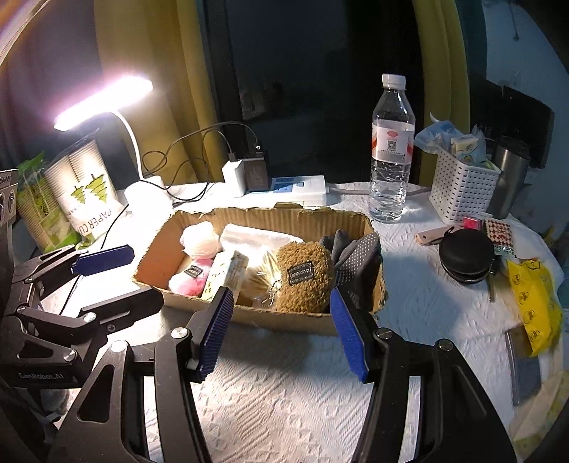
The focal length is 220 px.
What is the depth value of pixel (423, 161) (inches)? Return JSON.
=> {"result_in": 28.8}
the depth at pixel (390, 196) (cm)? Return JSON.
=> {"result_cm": 29.6}
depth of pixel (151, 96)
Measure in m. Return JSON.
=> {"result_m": 0.395}
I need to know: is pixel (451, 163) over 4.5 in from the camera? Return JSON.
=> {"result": true}
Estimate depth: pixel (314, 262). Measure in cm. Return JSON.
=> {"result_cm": 18.1}
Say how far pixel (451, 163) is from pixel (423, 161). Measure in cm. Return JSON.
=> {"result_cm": 59.7}
